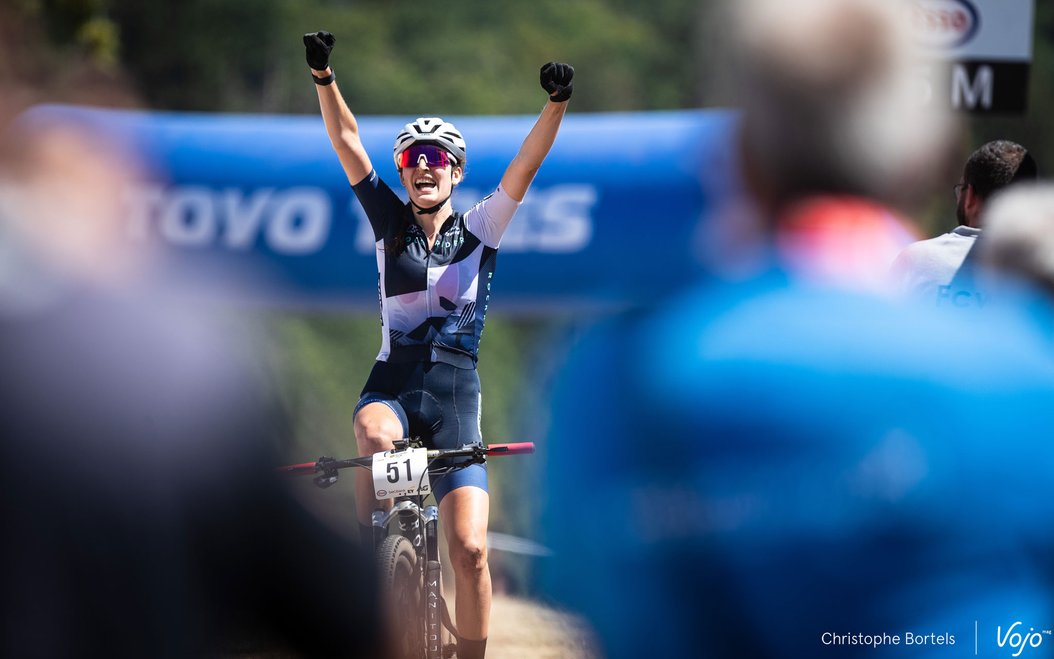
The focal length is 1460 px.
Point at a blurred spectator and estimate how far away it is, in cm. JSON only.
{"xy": [955, 247], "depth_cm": 454.6}
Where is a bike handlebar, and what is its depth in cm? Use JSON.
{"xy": [431, 456], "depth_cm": 426.6}
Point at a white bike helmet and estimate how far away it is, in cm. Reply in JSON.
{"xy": [431, 137], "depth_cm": 429.4}
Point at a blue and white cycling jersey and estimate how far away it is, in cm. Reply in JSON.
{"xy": [432, 275], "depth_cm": 430.9}
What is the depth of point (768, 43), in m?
2.72
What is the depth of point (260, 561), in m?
5.05
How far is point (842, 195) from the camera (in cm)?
279.0
